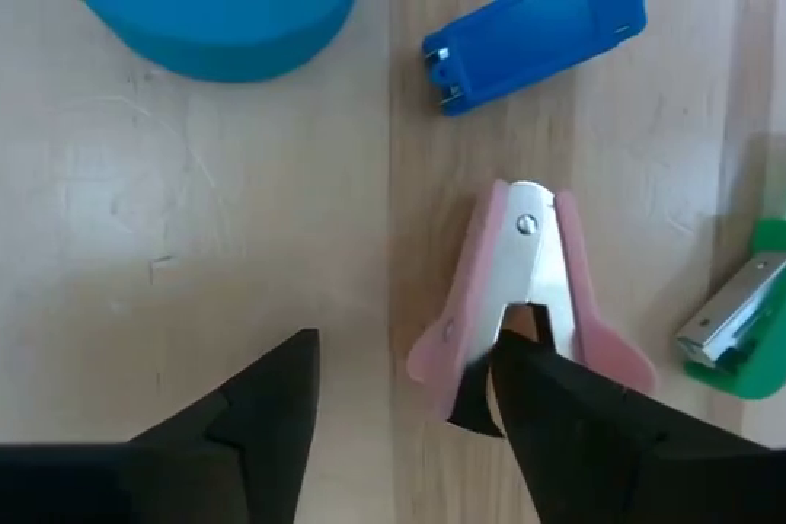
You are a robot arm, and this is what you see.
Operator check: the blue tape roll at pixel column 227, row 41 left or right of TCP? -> Left
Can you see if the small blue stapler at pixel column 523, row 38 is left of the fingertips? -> No
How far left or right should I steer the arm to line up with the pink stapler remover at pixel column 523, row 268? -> Right 2.3 cm
